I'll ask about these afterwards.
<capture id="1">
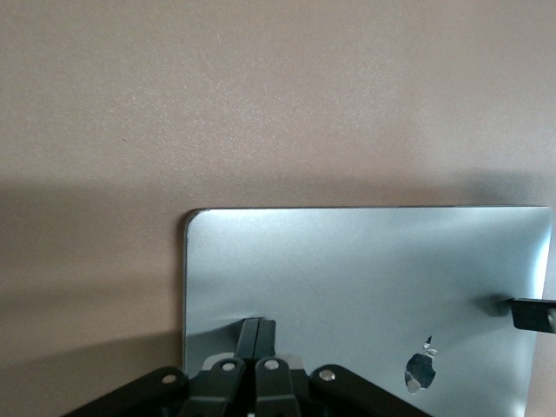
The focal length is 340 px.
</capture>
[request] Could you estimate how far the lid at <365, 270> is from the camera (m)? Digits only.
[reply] 0.195
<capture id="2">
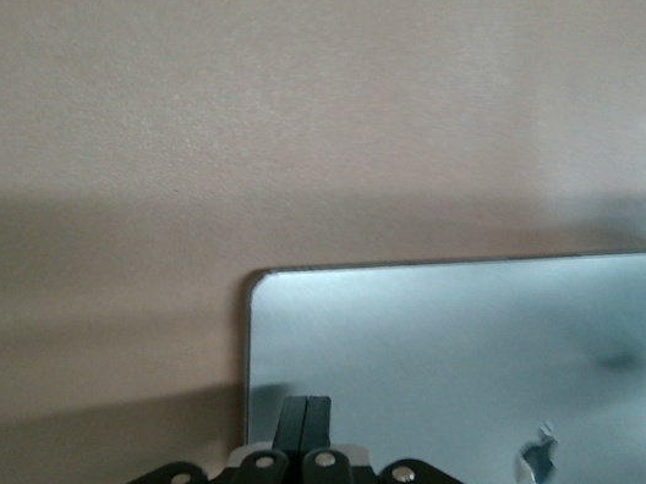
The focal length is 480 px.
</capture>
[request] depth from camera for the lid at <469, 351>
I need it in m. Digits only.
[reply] 0.219
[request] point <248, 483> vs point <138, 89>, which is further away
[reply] point <138, 89>
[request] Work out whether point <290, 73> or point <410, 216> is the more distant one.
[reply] point <410, 216>
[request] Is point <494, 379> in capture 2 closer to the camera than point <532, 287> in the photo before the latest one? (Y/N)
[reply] Y
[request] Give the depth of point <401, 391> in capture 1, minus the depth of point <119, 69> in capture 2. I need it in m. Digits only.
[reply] 0.078
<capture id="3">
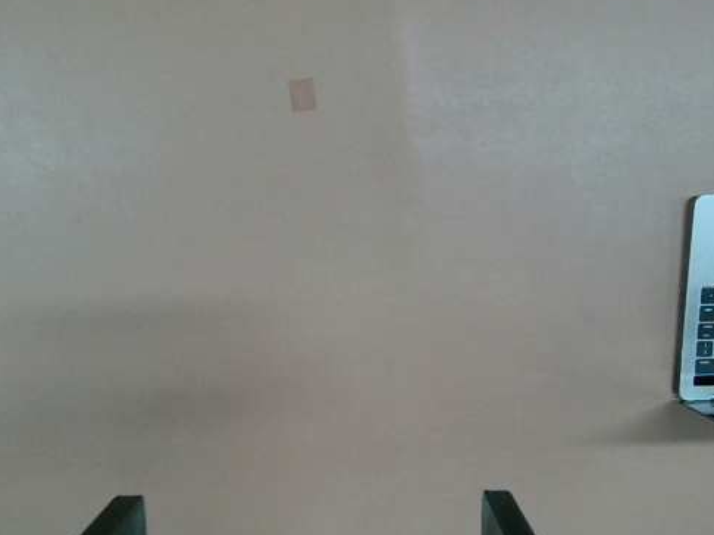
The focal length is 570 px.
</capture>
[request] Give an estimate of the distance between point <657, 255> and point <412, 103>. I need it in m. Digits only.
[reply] 0.287
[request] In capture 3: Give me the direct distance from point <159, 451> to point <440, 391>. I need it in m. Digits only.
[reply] 0.301
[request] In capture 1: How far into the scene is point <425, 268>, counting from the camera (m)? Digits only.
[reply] 0.219
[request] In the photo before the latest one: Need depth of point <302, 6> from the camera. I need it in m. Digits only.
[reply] 0.167
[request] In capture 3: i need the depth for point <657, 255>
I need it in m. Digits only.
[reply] 0.569
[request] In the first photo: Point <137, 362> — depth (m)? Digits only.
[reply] 0.145
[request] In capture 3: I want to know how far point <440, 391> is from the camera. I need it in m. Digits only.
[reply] 0.584
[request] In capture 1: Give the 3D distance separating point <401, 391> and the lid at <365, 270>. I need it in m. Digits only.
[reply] 0.097
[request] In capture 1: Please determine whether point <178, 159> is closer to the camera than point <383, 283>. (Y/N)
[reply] Y
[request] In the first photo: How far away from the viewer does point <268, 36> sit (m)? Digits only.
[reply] 0.154
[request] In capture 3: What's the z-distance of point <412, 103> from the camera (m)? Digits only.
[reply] 0.549
